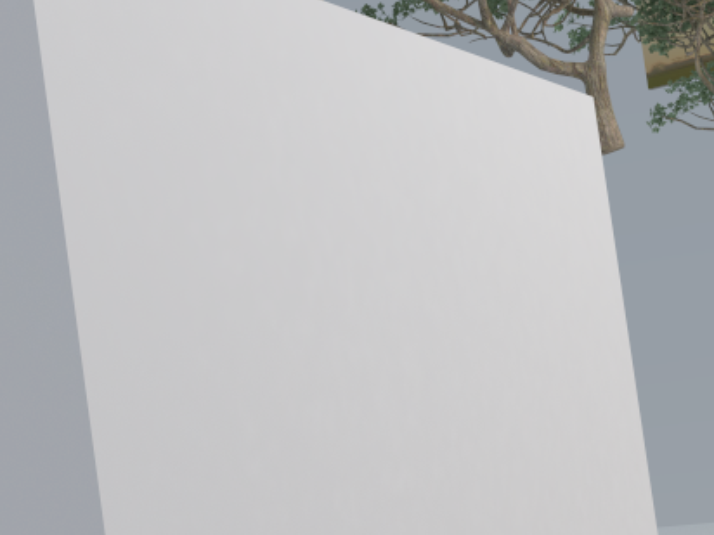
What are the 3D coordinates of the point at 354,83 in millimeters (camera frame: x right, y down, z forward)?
(-10, -589, 4961)

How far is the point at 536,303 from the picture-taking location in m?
6.14

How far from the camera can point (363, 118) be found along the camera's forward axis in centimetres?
498

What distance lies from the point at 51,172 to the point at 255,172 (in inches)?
36.0

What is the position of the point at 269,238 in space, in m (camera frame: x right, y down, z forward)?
(-0.25, -0.08, 4.29)

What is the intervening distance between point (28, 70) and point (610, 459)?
3.89 m

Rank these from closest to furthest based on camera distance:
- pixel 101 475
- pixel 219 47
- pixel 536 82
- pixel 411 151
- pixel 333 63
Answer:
1. pixel 101 475
2. pixel 219 47
3. pixel 333 63
4. pixel 411 151
5. pixel 536 82

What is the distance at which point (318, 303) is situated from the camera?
4489mm

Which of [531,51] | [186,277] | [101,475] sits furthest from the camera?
[531,51]

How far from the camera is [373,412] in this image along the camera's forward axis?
4.69 metres

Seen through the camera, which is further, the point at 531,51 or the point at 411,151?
the point at 531,51

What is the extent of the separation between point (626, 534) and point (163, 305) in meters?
3.53

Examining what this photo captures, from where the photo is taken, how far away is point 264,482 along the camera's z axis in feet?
13.3

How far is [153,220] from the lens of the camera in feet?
12.4

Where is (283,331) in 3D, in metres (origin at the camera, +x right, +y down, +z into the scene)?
(-0.21, 0.18, 4.28)

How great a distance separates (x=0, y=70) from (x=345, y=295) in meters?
1.47

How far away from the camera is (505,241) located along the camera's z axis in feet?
19.5

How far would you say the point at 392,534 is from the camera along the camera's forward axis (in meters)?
4.67

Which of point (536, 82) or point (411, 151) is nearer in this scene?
point (411, 151)

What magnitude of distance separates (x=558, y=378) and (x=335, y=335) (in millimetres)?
1919

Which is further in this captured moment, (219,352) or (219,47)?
(219,47)

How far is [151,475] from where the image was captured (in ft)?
11.8

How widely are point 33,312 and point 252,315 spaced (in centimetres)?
79
